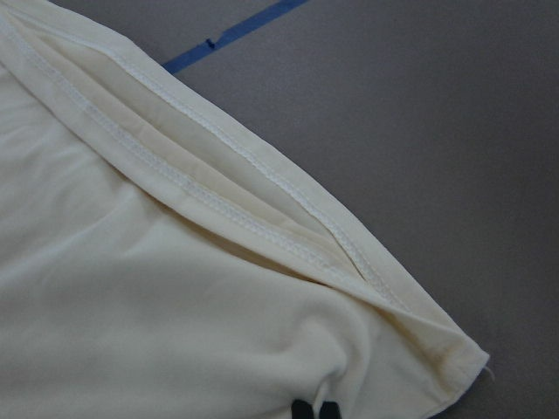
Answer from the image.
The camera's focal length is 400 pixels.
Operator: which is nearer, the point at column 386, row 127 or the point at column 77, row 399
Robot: The point at column 386, row 127 and the point at column 77, row 399 differ in depth, and the closer of them is the point at column 77, row 399.
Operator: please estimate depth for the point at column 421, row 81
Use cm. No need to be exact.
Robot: The camera sees the point at column 421, row 81 at a depth of 24 cm.
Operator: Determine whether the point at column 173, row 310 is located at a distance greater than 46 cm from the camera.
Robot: No
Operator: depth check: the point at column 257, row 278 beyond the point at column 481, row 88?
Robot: No
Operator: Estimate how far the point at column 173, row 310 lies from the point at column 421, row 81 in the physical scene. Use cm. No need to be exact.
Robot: The Euclidean distance from the point at column 421, row 81 to the point at column 173, row 310 measures 19 cm.
